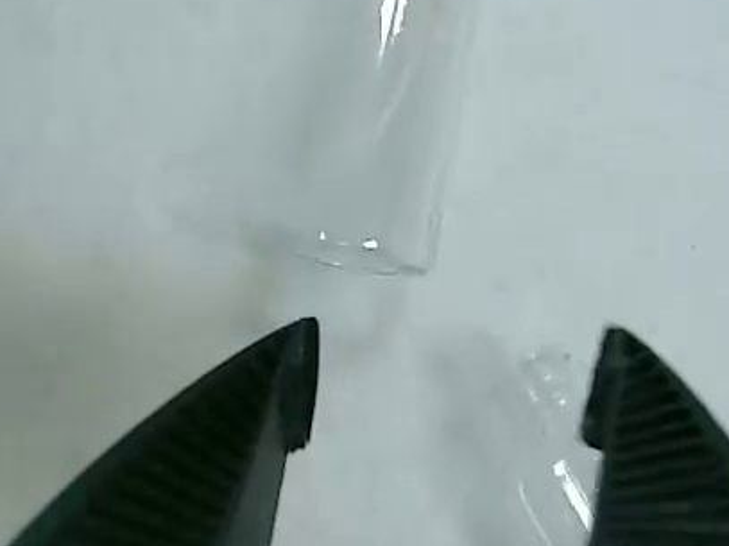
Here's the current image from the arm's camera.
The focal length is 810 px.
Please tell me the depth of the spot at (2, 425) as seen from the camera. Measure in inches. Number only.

8.1

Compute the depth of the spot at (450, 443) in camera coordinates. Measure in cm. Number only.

20.4

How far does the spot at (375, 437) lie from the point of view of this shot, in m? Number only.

0.204

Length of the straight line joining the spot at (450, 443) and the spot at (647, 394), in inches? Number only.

3.8

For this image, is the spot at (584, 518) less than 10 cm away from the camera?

No.

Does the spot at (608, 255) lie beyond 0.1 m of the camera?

Yes.

